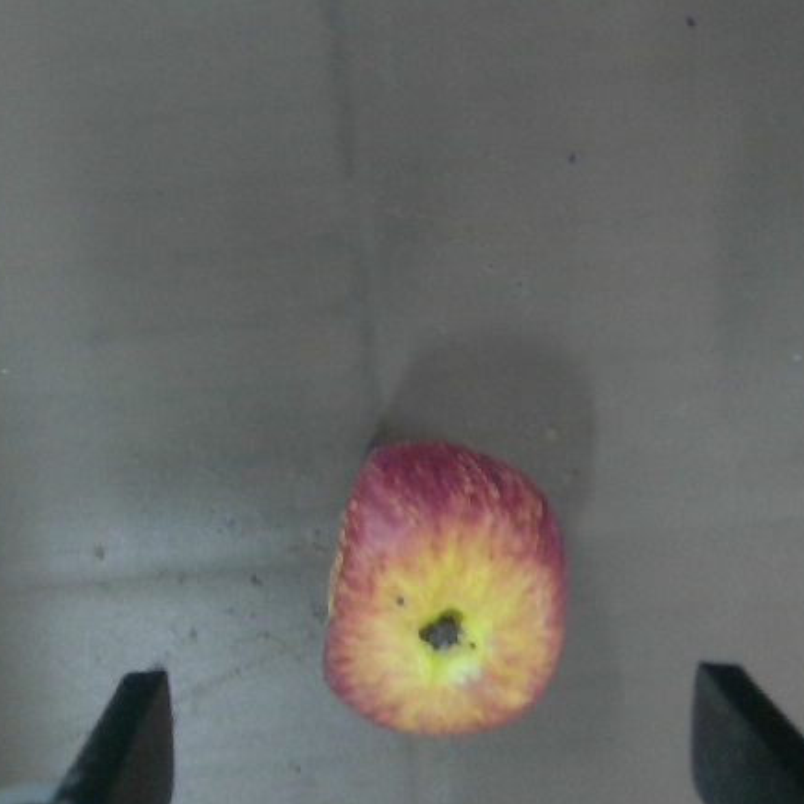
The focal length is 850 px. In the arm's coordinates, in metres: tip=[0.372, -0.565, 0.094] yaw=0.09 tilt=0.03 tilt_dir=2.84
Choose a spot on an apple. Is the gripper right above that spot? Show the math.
Apple: pixel (447, 572)
Going straight down, the gripper lands at: (422, 634)
Gap right in the picture ≈ 0.006 m
Gap up in the picture ≈ 0.013 m
Picture right, in the arm's axes = (cos(yaw), sin(yaw)) = (cos(0.09), sin(0.09)) = (0.996, 0.090)
Picture up, in the arm's axes = (-sin(yaw), cos(yaw)) = (-0.090, 0.996)
Move = gap right · picture right + gap up · picture up = 0.006 · (0.996, 0.090) + 0.013 · (-0.090, 0.996) = (0.005, 0.013) m
New position = tip + move = (0.372, -0.565) + (0.005, 0.013) = (0.377, -0.552) m
Length of the move = √(0.005² + 0.013²) = 0.014 m
Lined up (within 0.02 m)? 0.014 < 0.02, so yes
